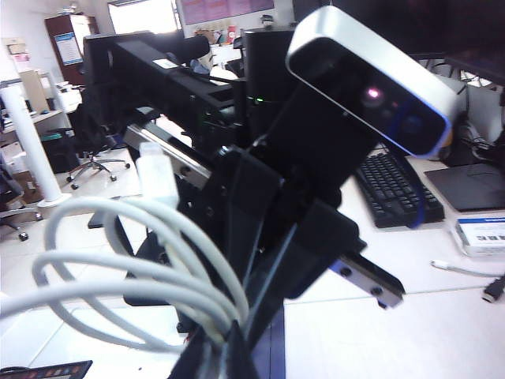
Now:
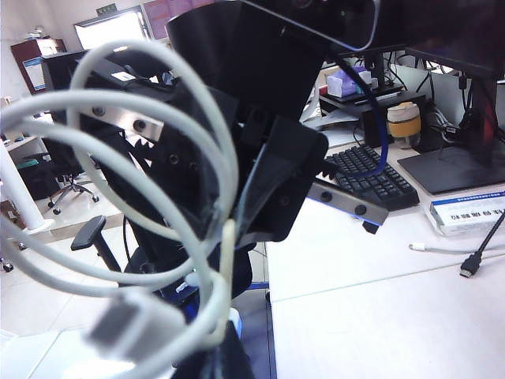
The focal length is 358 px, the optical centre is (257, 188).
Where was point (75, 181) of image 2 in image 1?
[95, 159]
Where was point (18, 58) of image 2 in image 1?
[51, 32]
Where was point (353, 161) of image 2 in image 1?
[378, 168]
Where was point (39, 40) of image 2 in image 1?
[72, 16]
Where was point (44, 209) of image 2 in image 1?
[63, 183]
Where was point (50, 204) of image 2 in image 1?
[69, 179]
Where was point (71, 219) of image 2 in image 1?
[88, 196]
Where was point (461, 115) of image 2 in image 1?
[497, 133]
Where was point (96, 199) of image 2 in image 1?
[114, 178]
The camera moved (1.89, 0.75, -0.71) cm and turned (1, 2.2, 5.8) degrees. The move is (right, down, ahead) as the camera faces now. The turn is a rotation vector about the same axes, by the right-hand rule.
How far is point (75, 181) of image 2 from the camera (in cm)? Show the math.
Same point in image 1: (95, 159)
Lens distortion: small
Without the rotation = (95, 159) rotated by (-1, -2.2, -5.8) degrees = (76, 182)
Shift in x = 76 - 75 = 1 px, too small to triangulate
Depth ≈ 389.9 cm
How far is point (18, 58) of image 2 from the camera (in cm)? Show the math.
Same point in image 1: (51, 32)
Lens distortion: small
Without the rotation = (51, 32) rotated by (-1, -2.2, -5.8) degrees = (19, 58)
Shift in x = 19 - 18 = 1 px, too small to triangulate
Depth ≈ 512.1 cm
